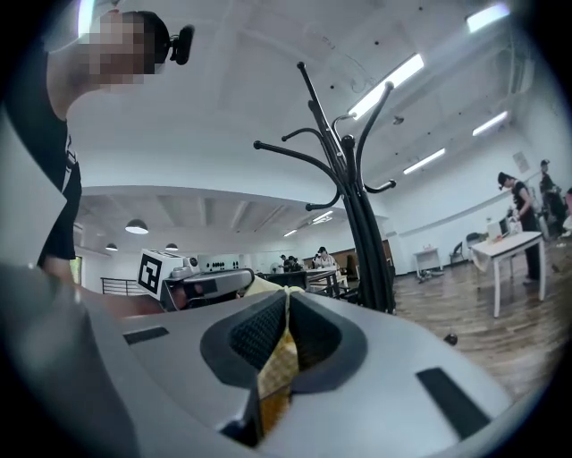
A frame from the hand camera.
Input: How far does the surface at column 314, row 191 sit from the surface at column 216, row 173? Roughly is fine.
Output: About 157 cm apart.
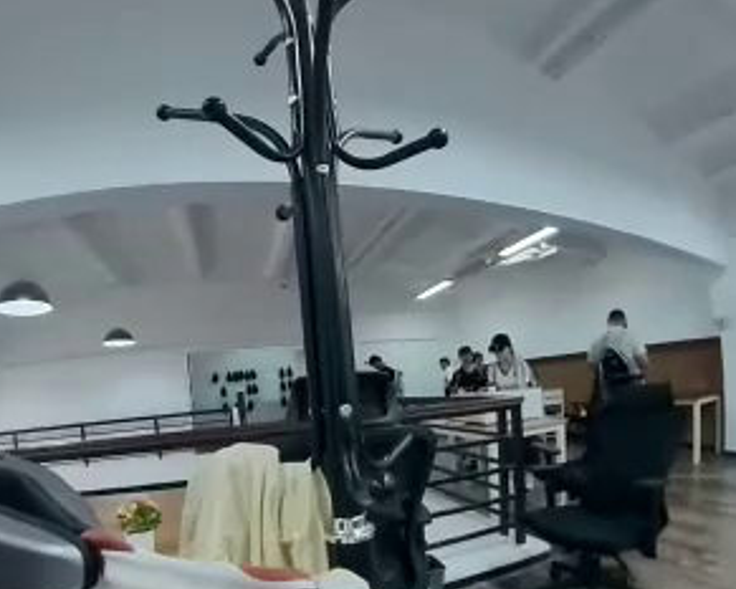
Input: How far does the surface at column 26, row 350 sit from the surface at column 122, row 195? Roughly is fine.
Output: About 555 cm apart.
